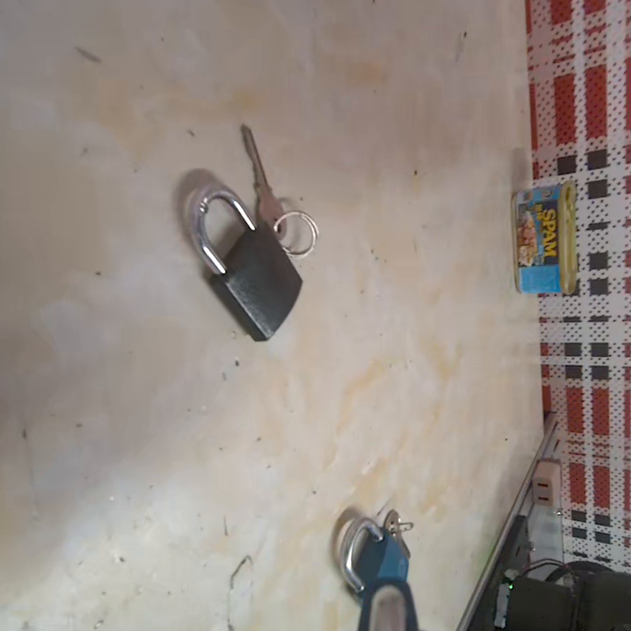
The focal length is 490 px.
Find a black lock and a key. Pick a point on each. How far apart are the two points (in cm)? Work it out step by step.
Black lock: pixel (256, 282), depth ≈ 17.6 cm
Key: pixel (266, 207), depth ≈ 19.1 cm
Difference across the image ≈ 3.1 cm
Depth difference = 19.1 - 17.6 = 1.5 cm
Straight-line distance = √(difference across the image² + depth difference²) = √(3.1² + 1.5²) = 3.4 cm
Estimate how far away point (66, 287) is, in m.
0.131
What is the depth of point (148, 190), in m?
0.150
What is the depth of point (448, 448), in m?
0.364
